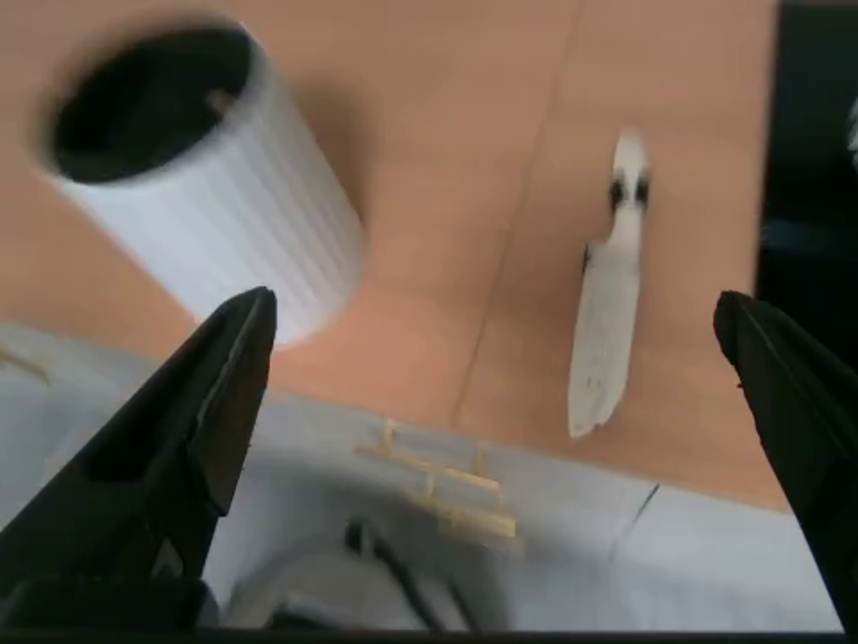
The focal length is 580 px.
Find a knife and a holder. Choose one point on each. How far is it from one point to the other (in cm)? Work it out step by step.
Knife: at (606, 313), depth ≈ 45.8 cm
Holder: at (202, 179), depth ≈ 33.0 cm
Gap in the image plane ≈ 27.3 cm
Depth gap = 45.8 − 33.0 = 12.8 cm
Total distance = √(gap in the image plane² + depth gap²) = √(27.3² + 12.8²) = 30.2 cm
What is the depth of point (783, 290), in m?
0.46
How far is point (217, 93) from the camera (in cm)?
37.1
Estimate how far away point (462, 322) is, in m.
0.49
